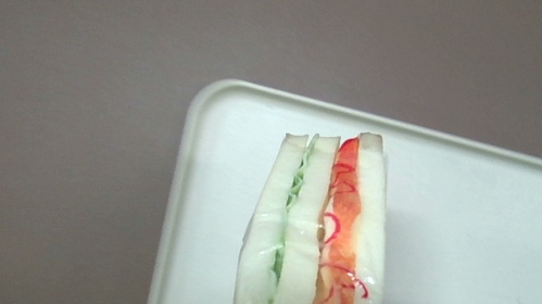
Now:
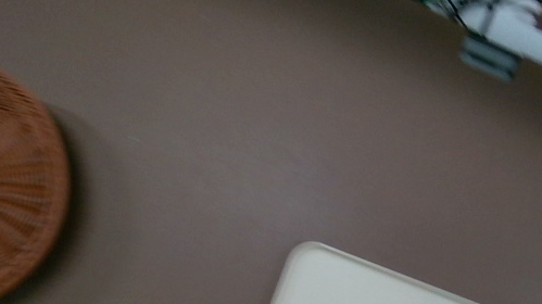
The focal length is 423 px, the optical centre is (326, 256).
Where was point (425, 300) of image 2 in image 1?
[435, 160]
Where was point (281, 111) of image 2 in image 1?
out of view
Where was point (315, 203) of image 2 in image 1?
[225, 12]
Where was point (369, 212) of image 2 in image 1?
[322, 15]
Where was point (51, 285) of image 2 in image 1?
out of view
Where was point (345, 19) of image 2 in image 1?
out of view
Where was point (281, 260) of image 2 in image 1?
[181, 120]
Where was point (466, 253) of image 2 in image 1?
[502, 70]
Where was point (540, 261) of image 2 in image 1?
out of view
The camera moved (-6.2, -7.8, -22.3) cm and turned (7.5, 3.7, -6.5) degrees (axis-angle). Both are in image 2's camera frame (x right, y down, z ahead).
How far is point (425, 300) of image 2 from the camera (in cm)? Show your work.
In image 1: (435, 160)
Lens distortion: small
Without the rotation = (435, 160) rotated by (-7.5, -3.7, 6.5) degrees = (411, 229)
Parallax in y = 229 - 300 = -71 px
Pixels from centre = 229 - 256 = -27 px
Depth = (focal length * move down - pixels from centre * move ahead) / parallax = (423 * (-7.8) - (-27) * (-22.3)) / (-71) = (-3299.4 - 602.1) / (-71) = -3901.5 / (-71) = 55.0 cm
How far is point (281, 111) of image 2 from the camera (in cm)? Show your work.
In image 1: out of view, so can't triangulate
Depth by eye ~ 54.9 cm
